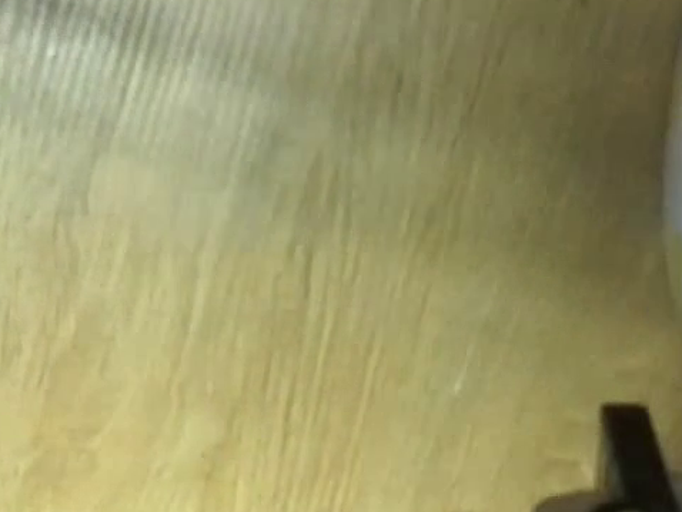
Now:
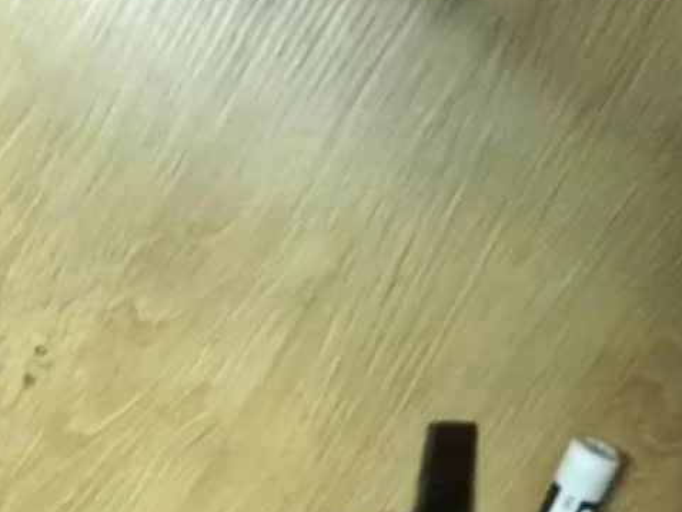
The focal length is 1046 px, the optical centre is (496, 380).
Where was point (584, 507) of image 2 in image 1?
out of view
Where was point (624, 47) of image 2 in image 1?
[450, 154]
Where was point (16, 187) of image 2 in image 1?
out of view
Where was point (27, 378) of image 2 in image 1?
out of view
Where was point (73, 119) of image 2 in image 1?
out of view
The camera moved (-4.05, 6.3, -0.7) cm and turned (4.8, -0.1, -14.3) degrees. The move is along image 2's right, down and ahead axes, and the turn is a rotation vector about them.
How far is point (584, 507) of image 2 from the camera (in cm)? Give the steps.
Match in image 1: out of view, so can't triangulate
Depth ≈ 37.3 cm
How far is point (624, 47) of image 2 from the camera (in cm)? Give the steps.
Match in image 1: (450, 154)
Lens distortion: small
Corrected for the turn = (450, 154) rotated by (-4.8, 0.1, 14.3) degrees = (498, 239)
Parallax in y = 239 - 47 = 192 px
Pixels from centre = 239 - 380 = -141 px
Depth = (focal length * move down - pixels from centre * move ahead) / parallax = (1046 * 6.3 - (-141) * (-0.7)) / 192 = (6589.8 - 98.7) / 192 = 6491.1 / 192 = 33.8 cm
